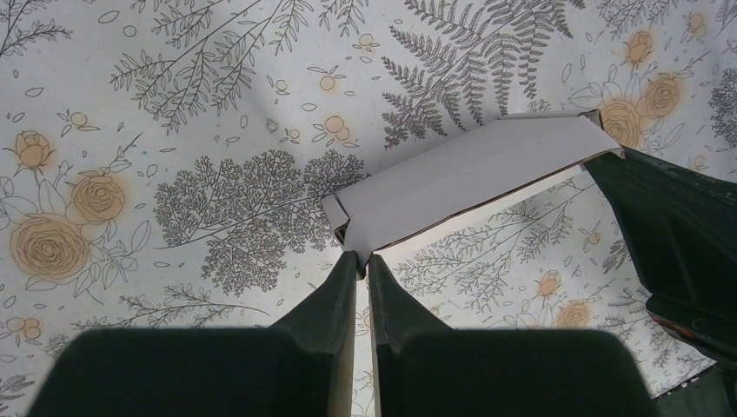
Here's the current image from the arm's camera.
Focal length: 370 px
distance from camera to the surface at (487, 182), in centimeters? 16.1 centimeters.
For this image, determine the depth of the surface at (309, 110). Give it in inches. 8.7 inches.
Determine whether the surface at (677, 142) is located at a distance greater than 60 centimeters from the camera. Nope.
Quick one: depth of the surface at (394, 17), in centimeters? 21.9 centimeters.
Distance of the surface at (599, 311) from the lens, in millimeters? 290 millimeters.
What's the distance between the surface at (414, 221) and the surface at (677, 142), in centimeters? 24.6 centimeters.
